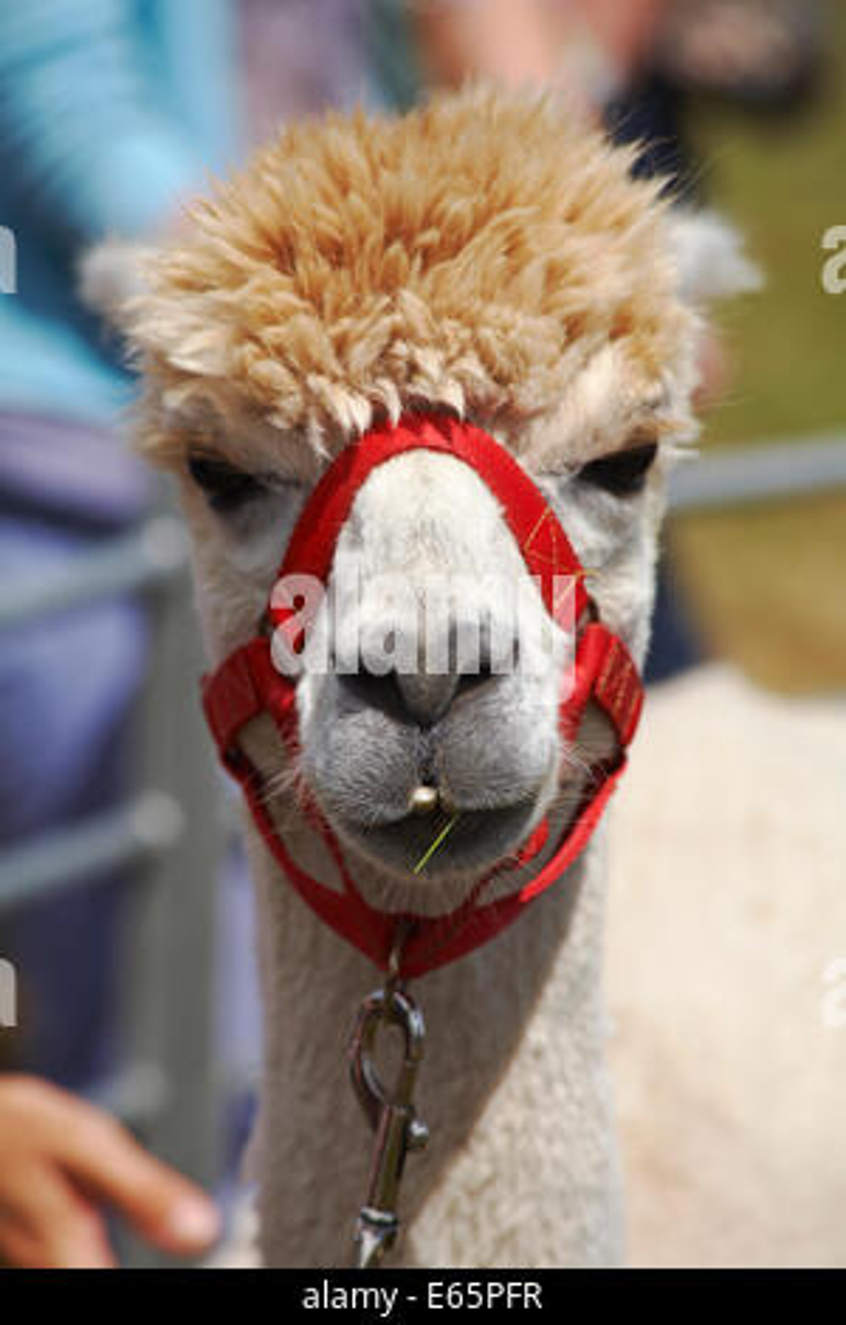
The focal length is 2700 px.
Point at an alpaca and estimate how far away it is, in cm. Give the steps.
Location: (596, 427)
Edges: (418, 114), (444, 1264)
Apparent size = √((444 - 418)² + (1264 - 114)²) = 1150 px
Real size ≈ 39.0 cm
Distance = focal length · real size / apparent size = 2700 · 39.0 / 1150 = 91.6 cm
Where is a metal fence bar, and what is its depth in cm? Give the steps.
Location: (179, 911)
Edges: (156, 1261), (179, 579)
Apparent size = √((179 - 156)² + (1261 - 579)²) = 682 px
Real size ≈ 41.9 cm
Distance = focal length · real size / apparent size = 2700 · 41.9 / 682 = 165.9 cm
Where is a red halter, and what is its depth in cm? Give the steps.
Location: (277, 694)
Edges: (401, 971), (446, 418)
Apparent size = √((446 - 401)² + (971 - 418)²) = 555 px
Real size ≈ 18.9 cm
Distance = focal length · real size / apparent size = 2700 · 18.9 / 555 = 91.9 cm
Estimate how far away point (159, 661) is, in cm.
161.5
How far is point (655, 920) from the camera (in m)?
1.26
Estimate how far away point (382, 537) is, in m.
0.87
